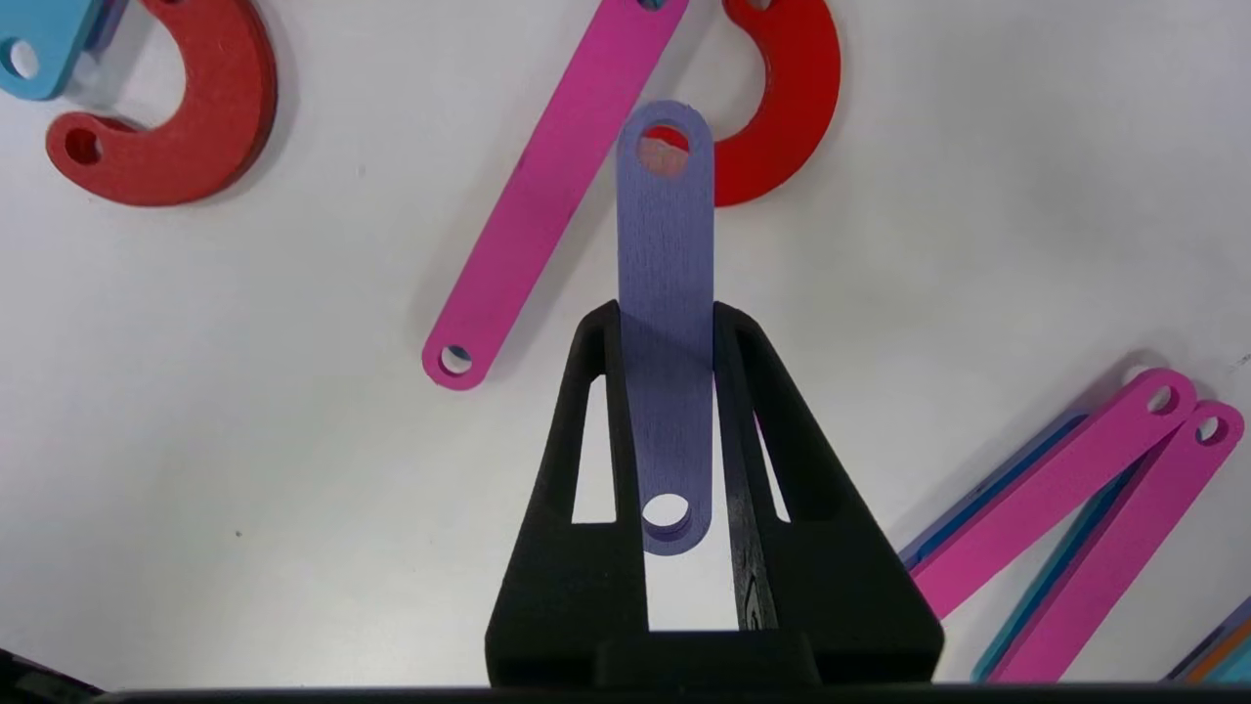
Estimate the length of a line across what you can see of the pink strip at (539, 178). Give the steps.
Physical size ≈ 2.0 cm
Opposite edges: (516, 166), (581, 201)
Size in pixels = √((581 − 516)² + (201 − 166)²) = 74 px
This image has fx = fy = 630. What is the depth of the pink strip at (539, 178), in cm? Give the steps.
Distance from the camera = focal length × physical size ÷ size in pixels = 630 × 2.0 ÷ 74 = 17.0 cm
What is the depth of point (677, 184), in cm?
11.3
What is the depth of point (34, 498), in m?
0.204
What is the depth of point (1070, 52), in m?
0.175
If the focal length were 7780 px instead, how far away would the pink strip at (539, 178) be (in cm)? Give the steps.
Distance from the camera = focal length × physical size ÷ size in pixels = 7780 × 2.0 ÷ 74 = 210.3 cm
